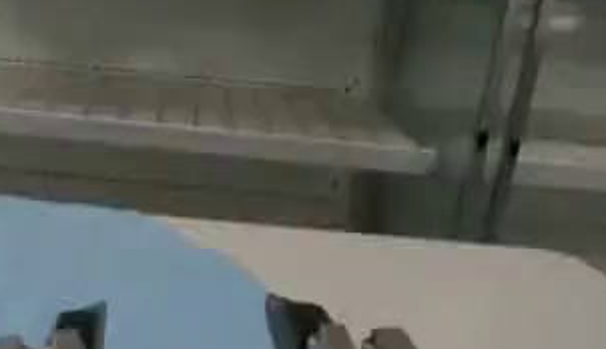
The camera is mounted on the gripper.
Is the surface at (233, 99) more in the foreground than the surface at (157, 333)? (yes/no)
No
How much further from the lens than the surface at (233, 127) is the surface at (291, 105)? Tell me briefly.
Approximately 0.203 meters.
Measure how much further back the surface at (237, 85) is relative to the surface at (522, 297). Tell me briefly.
0.881 meters behind.
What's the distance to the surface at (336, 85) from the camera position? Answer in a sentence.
The depth is 1.370 meters.
